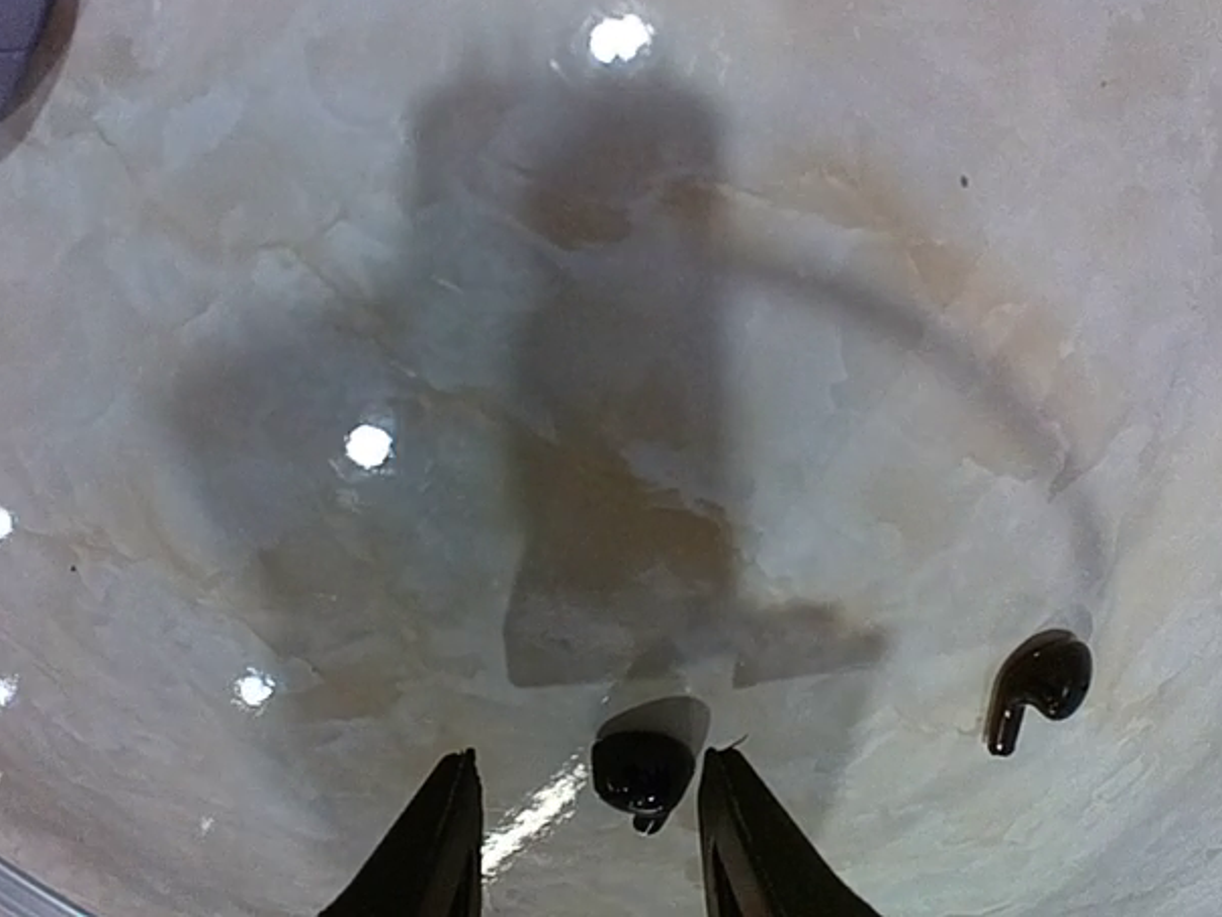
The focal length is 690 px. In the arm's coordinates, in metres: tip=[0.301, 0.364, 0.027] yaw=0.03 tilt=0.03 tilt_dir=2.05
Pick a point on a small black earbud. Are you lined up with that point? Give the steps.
Small black earbud: at (1044, 675)
Going straight down, the gripper lands at: (589, 700)
Offset right in the image ≈ 0.083 m
Offset up in the image ≈ 0.003 m
Image right, in the arm's axes = (cos(yaw), sin(yaw)) = (cos(0.03), sin(0.03)) = (1.000, 0.030)
Image up, in the arm's axes = (-sin(yaw), cos(yaw)) = (-0.030, 1.000)
Move = offset right * image right + offset up * image up = 0.083 * (1.000, 0.030) + 0.003 * (-0.030, 1.000) = (0.083, 0.005) m
Goal = tip + move = (0.301, 0.364) + (0.083, 0.005) = (0.384, 0.369) m
Length of the move = sqrt(0.083^2 + 0.005^2) = 0.083 m
Lined up (within 0.02 m)? 0.083 >= 0.02, so no
